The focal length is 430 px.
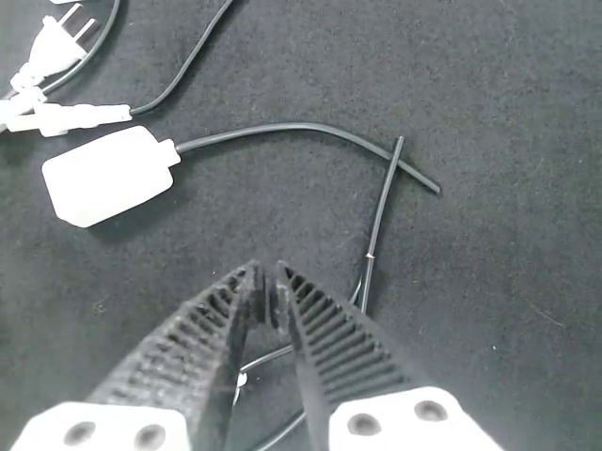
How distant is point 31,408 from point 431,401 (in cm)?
18.7

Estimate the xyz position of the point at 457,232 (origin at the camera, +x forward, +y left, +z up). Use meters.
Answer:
(0.186, -0.070, -0.006)

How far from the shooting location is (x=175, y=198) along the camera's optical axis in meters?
0.20

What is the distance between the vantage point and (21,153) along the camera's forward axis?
21.0 centimetres

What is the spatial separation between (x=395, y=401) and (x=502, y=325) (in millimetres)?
119

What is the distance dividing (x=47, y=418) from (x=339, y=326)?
0.06 metres

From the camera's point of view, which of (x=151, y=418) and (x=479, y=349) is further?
(x=479, y=349)

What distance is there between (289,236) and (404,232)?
0.168 ft

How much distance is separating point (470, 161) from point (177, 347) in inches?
5.92

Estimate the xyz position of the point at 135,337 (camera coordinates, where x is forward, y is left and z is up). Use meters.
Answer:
(0.191, 0.071, -0.053)

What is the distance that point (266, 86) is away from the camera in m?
0.20

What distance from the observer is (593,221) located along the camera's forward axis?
0.596 ft

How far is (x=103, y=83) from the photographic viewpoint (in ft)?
0.70

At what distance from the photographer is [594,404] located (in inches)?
6.73

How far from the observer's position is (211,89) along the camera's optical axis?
8.13 inches

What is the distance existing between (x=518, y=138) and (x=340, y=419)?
0.16 metres

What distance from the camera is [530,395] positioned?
174 mm

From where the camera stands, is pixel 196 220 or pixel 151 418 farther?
pixel 196 220

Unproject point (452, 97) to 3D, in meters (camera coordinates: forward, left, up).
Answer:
(0.195, -0.071, 0.056)

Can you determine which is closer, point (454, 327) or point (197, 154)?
point (454, 327)

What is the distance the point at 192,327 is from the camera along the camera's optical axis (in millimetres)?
102
